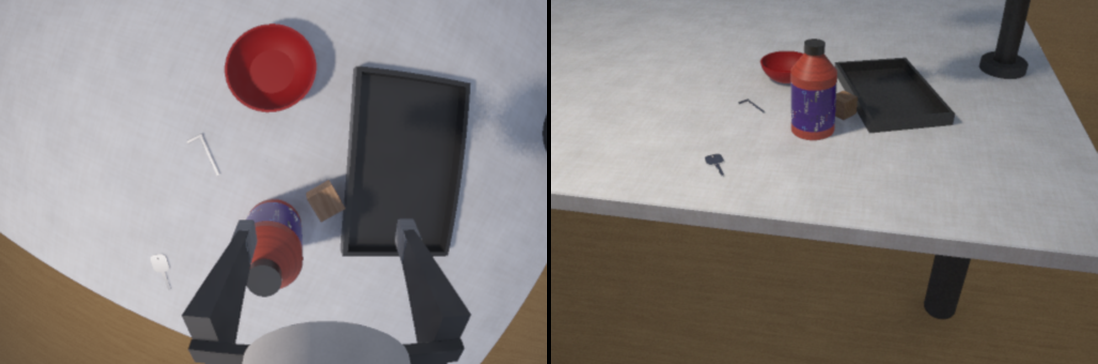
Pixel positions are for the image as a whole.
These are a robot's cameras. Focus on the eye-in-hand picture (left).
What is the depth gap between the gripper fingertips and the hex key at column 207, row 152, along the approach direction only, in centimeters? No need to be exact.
19 cm
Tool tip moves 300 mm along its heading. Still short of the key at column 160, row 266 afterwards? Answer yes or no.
No
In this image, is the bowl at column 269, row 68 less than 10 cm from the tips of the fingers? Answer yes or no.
No
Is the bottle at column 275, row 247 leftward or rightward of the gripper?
Left
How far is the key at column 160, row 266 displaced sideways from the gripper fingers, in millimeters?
218 mm to the left
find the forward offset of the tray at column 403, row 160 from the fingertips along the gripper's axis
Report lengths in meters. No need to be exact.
0.20 m
